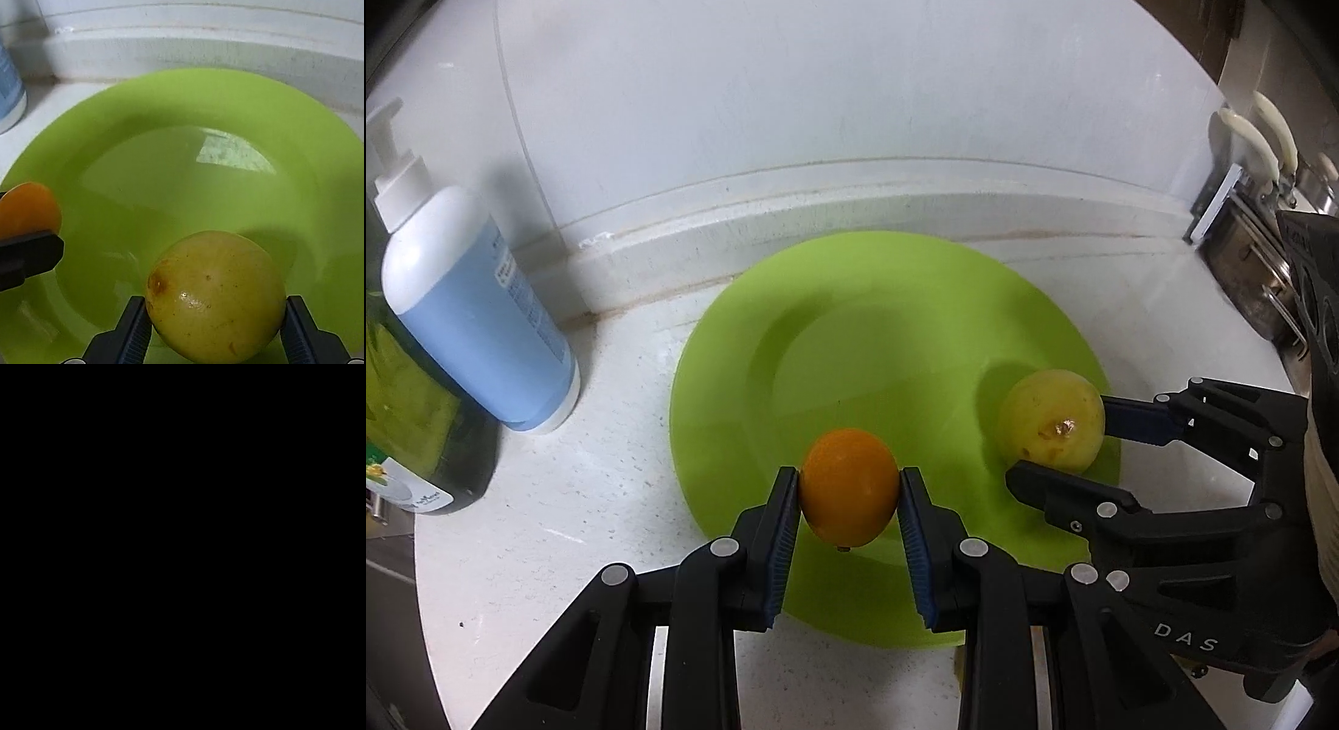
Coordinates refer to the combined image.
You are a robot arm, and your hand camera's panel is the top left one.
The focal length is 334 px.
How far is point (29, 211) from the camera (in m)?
0.127
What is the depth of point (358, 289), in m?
0.131
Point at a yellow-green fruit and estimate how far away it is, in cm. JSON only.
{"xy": [218, 299], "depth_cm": 9.4}
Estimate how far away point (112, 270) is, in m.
0.160
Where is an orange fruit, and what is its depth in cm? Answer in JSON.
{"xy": [24, 210], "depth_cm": 12.6}
